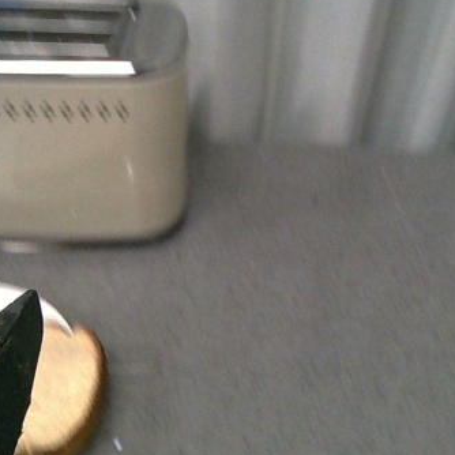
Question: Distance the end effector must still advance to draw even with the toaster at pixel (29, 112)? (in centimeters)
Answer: 28.7

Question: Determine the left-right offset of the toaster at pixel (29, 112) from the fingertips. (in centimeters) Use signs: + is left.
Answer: 13.9

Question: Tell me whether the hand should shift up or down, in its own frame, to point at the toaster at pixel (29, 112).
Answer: down

